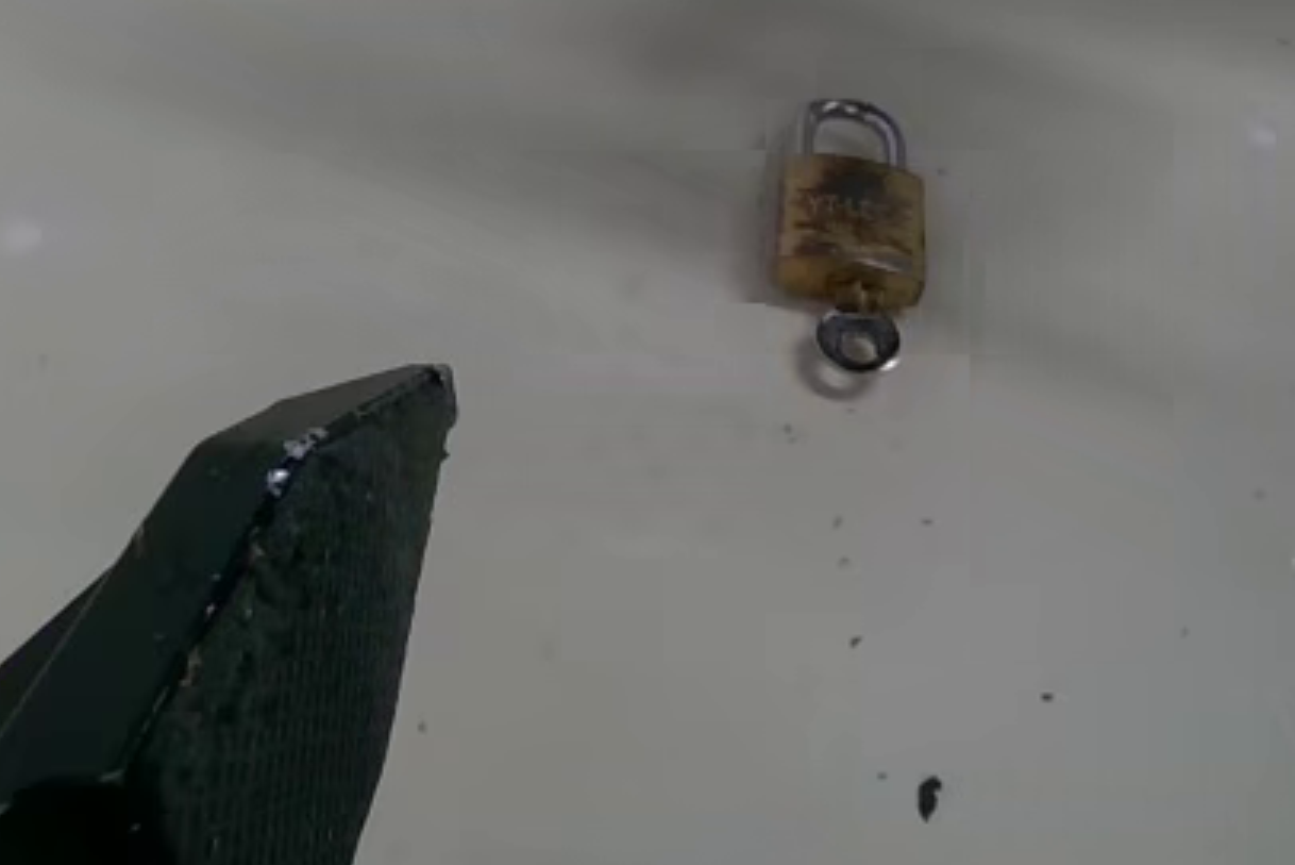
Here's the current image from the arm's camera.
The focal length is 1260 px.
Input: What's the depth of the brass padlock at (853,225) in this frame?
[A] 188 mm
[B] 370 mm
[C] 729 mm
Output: [A]
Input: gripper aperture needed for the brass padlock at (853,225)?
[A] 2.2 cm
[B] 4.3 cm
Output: [A]
